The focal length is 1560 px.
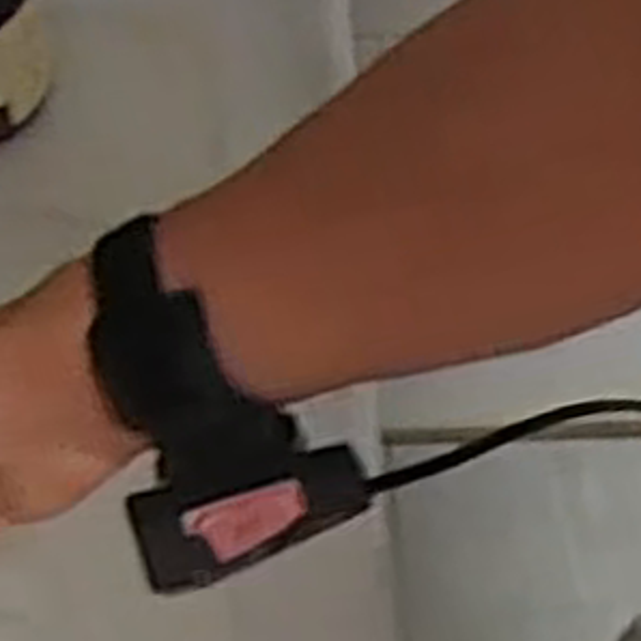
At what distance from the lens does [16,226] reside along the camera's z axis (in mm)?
665

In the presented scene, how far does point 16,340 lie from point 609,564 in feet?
3.27

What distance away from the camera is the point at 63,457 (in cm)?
47.4

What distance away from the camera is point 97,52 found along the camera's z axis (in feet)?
2.25

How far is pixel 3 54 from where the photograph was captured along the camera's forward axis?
613 mm

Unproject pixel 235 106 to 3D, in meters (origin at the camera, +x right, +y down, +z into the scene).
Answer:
(-0.037, -0.094, 0.683)

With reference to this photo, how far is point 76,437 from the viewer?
0.47m

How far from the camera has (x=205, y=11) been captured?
2.279ft

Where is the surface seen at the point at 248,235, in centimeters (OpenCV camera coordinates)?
(-1.9, -2.3, 42.0)

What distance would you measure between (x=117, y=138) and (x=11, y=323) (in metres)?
0.24

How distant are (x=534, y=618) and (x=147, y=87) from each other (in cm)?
81.7

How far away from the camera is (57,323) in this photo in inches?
17.81

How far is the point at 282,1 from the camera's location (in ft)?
2.27

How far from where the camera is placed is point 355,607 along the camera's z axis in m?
0.70

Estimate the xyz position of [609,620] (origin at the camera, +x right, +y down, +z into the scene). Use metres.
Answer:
(0.253, 0.262, 1.376)
